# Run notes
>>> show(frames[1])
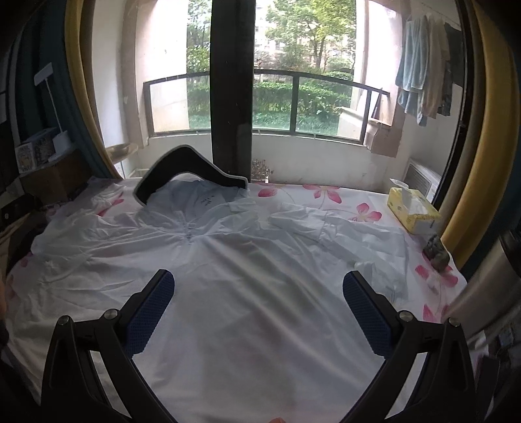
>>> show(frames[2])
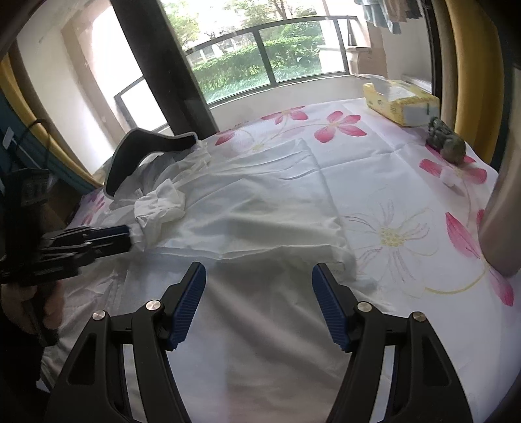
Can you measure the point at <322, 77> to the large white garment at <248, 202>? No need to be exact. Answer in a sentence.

The large white garment at <248, 202> lies at a distance from the point at <322, 77> of about 1814 millimeters.

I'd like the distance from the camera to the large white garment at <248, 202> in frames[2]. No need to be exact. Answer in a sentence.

The distance between the camera and the large white garment at <248, 202> in frames[2] comes out to 205 millimeters.

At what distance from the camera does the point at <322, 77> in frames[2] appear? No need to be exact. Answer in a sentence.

The picture puts the point at <322, 77> in frames[2] at a depth of 1413 millimeters.

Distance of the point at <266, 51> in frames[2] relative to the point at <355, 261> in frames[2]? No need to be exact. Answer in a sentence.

Measured in 3D, the distance from the point at <355, 261> in frames[2] to the point at <266, 51> in frames[2] is 1872 millimeters.

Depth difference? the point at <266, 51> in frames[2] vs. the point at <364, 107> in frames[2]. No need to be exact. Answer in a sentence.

The difference in camera distance, the point at <266, 51> in frames[2] minus the point at <364, 107> in frames[2], is 1002 millimeters.

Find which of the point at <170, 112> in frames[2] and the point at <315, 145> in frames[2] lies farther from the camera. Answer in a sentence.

As for the point at <170, 112> in frames[2] and the point at <315, 145> in frames[2], the farther away is the point at <170, 112> in frames[2].

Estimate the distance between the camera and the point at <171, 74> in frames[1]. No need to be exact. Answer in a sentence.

The camera is separated from the point at <171, 74> in frames[1] by 1443 millimeters.

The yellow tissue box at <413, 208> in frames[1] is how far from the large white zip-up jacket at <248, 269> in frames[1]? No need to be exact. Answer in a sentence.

The estimated distance from the yellow tissue box at <413, 208> in frames[1] to the large white zip-up jacket at <248, 269> in frames[1] is 341 millimeters.

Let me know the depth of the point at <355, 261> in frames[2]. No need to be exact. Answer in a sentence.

The point at <355, 261> in frames[2] appears at a camera distance of 121 millimeters.

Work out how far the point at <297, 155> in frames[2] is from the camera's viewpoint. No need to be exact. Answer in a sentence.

Measured from the camera, the point at <297, 155> in frames[2] is 242 millimeters away.

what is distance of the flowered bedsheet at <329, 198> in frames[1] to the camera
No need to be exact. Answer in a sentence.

The distance from the camera to the flowered bedsheet at <329, 198> in frames[1] is 430 millimeters.

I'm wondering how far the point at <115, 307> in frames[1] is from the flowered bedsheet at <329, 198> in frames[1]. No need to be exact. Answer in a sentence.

As the crow flies, the flowered bedsheet at <329, 198> in frames[1] to the point at <115, 307> in frames[1] is 451 millimeters.

